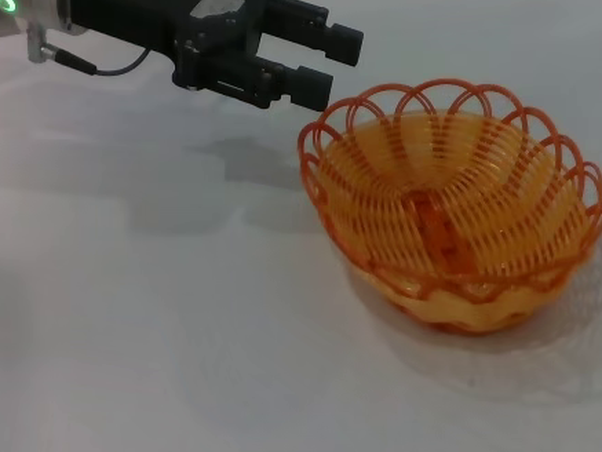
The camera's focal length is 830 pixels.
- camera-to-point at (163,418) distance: 0.327 m
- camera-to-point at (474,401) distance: 0.315 m
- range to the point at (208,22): 0.401 m
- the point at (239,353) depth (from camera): 0.352 m
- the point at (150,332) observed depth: 0.371 m
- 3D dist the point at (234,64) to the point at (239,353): 0.140 m
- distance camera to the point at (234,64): 0.401 m
